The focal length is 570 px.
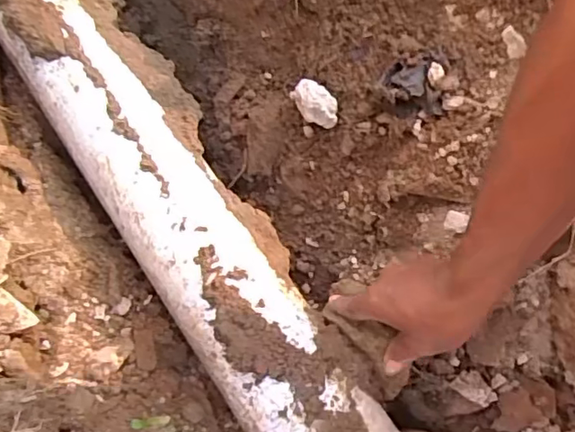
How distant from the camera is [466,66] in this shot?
537 mm

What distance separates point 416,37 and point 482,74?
0.077 metres

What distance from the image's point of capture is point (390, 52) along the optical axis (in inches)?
22.43

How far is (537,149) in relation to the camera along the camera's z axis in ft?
1.074

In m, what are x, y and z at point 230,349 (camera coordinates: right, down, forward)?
(-0.049, 0.113, 0.482)

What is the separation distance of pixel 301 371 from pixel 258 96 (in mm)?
323

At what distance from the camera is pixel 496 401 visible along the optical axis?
0.578 metres

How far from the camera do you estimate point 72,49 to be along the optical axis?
0.581 meters

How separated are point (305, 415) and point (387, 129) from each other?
29.1cm

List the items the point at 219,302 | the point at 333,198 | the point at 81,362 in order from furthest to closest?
the point at 333,198 > the point at 81,362 > the point at 219,302

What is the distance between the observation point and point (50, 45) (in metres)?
0.573

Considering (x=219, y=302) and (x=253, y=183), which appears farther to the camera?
(x=253, y=183)

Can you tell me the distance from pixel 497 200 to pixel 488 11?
24.7 centimetres

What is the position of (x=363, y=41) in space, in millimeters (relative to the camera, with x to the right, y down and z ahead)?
(78, -178, 582)

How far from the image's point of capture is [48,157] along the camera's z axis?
0.627 meters

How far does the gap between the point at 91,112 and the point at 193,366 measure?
282 millimetres

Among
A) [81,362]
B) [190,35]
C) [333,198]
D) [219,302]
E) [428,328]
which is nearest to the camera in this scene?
[428,328]

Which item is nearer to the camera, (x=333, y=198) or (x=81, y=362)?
(x=81, y=362)

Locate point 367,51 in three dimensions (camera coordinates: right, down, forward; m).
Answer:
(0.082, -0.168, 0.582)

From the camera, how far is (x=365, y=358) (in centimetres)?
51.8

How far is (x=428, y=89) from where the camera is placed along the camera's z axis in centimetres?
54.2

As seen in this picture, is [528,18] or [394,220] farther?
[394,220]

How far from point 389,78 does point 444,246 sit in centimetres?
17.2
